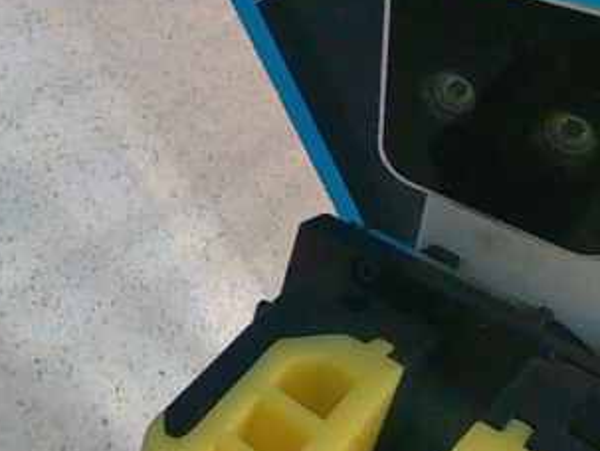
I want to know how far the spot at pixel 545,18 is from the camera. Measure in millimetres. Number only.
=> 111
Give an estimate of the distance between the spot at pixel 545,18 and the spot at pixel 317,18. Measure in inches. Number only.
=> 22.6
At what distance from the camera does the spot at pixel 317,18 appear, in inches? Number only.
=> 26.2
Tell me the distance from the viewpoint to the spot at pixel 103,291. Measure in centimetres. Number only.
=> 36.4
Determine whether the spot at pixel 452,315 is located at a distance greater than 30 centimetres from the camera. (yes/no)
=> no
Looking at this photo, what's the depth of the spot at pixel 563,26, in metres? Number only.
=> 0.110
